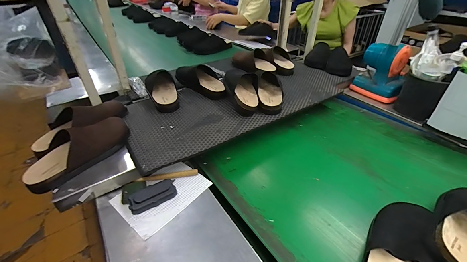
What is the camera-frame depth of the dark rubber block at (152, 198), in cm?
54.2
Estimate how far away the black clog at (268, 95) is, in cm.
83.9
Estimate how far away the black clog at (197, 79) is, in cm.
91.8
